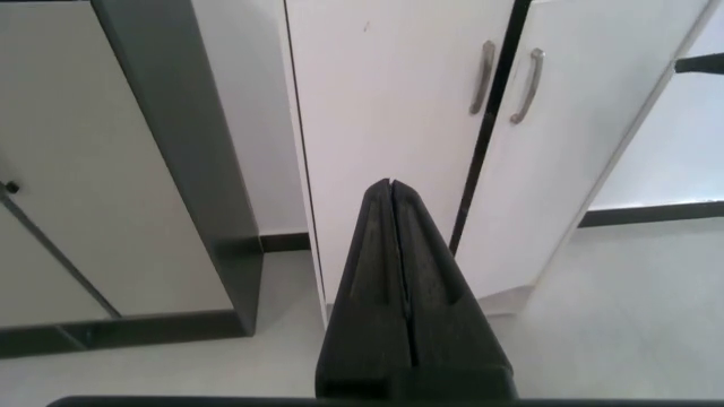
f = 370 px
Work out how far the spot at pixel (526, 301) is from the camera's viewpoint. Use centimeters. 101.7 cm.
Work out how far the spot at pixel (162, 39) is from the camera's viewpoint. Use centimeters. 56.5 cm.
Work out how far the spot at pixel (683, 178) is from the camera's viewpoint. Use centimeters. 121.1 cm.
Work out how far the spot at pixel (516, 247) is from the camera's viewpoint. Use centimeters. 83.1 cm.
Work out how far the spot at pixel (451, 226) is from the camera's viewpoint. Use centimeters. 75.0 cm.
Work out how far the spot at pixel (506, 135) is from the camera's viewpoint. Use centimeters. 60.0 cm.
